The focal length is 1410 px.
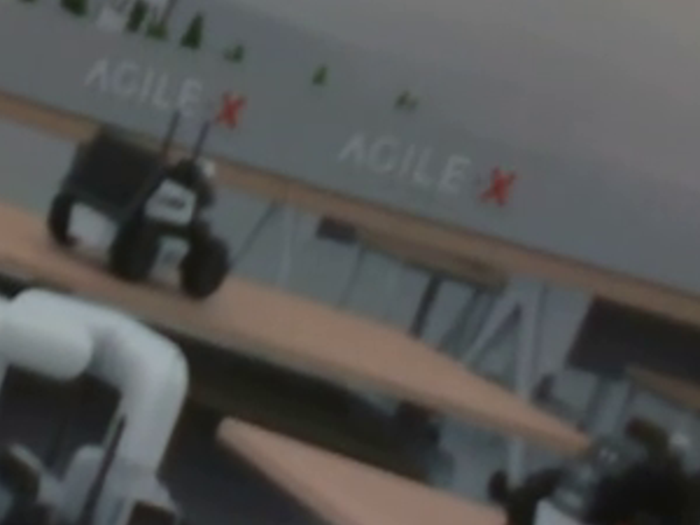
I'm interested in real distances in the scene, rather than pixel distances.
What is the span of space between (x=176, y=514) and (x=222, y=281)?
0.103 ft

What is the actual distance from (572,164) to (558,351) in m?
0.02

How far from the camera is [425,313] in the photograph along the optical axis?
177 mm

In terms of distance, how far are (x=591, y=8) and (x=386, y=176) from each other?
3.2cm

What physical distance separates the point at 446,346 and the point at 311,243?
2.2cm

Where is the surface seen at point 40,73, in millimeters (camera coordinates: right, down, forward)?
(-43, -26, 198)

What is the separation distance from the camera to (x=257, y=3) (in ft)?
0.62

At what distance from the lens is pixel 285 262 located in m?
0.18

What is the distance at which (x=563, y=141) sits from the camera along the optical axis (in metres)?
0.18

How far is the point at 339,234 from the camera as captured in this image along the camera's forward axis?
0.18 metres

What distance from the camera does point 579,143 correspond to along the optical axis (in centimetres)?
17.7

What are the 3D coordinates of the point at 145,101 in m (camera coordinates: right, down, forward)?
(-0.028, -0.022, 0.192)

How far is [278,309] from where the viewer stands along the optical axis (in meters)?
0.18

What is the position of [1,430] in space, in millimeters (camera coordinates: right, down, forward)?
(-48, 23, 191)

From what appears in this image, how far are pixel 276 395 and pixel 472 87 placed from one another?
4.6 centimetres

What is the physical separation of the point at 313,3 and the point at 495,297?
0.149ft

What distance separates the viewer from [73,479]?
0.610 ft

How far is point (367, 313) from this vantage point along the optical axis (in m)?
0.18
